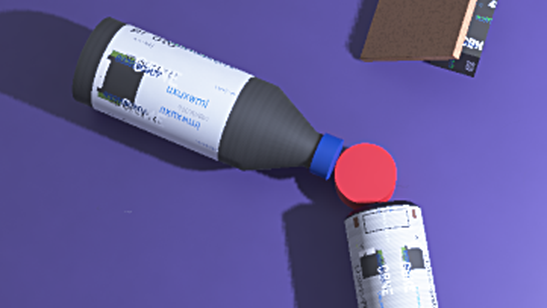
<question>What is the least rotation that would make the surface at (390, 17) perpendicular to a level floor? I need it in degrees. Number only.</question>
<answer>46</answer>
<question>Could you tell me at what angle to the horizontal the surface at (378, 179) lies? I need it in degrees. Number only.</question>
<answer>0</answer>
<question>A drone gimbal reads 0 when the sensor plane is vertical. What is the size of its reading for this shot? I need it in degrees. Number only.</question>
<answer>75</answer>
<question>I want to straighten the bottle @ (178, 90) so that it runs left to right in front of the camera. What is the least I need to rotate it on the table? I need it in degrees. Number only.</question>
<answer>24</answer>
